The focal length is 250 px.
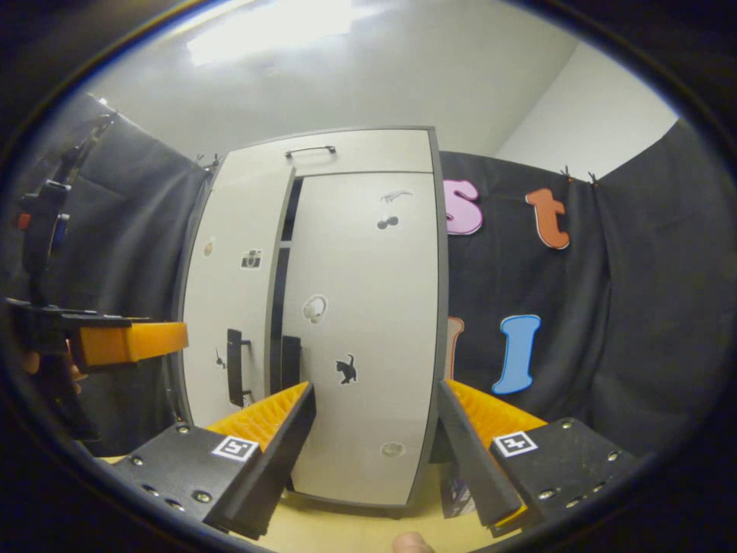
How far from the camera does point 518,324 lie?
2.189ft

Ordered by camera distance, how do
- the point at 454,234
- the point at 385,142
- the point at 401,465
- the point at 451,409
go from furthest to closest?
the point at 454,234
the point at 385,142
the point at 401,465
the point at 451,409

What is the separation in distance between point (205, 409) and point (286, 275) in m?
0.351

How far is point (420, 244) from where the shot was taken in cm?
37.6

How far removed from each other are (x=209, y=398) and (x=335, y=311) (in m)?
0.314

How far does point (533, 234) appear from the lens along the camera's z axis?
26.96 inches

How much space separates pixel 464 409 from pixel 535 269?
76.2 cm

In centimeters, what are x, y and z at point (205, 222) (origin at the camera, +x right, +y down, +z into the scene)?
(-34.6, -13.2, 42.7)

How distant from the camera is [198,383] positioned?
34.6 cm

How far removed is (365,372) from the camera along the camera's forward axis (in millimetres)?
343

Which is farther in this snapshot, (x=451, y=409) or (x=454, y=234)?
(x=454, y=234)

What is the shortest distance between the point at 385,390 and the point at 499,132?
199.4 centimetres

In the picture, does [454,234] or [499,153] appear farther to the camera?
[499,153]

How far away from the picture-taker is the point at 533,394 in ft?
2.031

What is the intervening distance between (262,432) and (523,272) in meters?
0.817

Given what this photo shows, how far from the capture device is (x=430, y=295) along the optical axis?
1.166ft

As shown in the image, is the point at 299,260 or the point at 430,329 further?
the point at 299,260

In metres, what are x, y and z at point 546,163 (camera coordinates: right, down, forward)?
(1.026, -0.759, 1.008)

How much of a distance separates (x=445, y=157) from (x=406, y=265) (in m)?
0.697

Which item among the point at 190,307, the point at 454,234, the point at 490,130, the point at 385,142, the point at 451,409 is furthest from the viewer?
the point at 490,130

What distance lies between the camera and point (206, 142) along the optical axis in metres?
1.371

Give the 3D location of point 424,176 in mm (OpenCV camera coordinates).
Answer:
(102, -212, 414)

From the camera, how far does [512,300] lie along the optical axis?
680 millimetres
